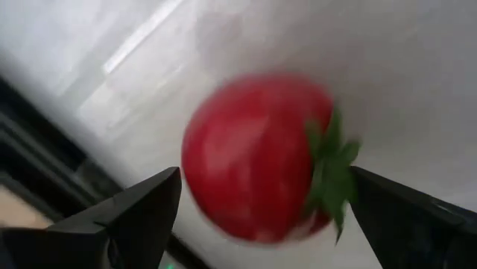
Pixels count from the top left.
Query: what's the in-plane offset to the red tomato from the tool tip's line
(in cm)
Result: 0.8 cm to the left / 2.0 cm up
